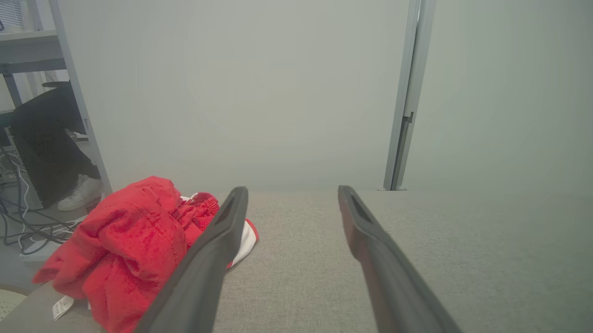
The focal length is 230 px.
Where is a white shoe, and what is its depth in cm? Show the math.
Pixel: (87, 190)
Endpoints: (72, 210), (94, 179)
Size in pixels = sqrt((94 - 72)**2 + (210 - 179)**2) = 38 px
Physical size ~ 20.0 cm
Distance = focal length * physical size / size in pixels = 230 * 20.0 / 38 = 121.1 cm
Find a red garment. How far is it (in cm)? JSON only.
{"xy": [112, 266], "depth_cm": 21.3}
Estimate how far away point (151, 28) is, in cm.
59.9
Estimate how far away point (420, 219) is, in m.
0.376
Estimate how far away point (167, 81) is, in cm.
65.2
